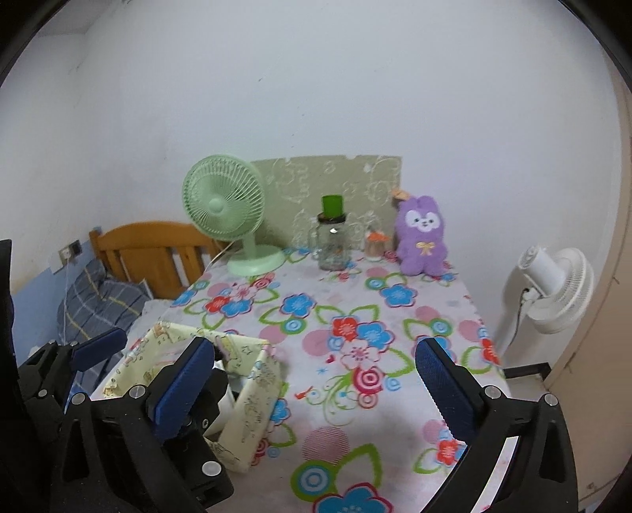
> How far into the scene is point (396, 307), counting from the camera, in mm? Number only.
478
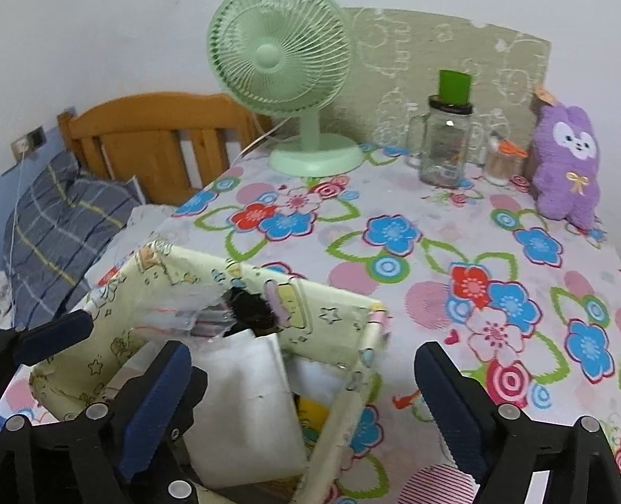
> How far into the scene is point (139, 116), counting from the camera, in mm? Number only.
764
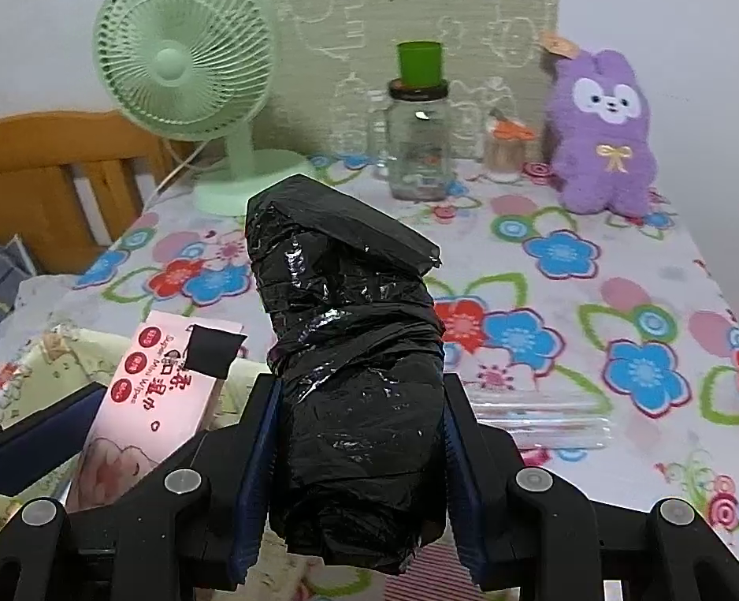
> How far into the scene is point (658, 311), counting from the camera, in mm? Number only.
402
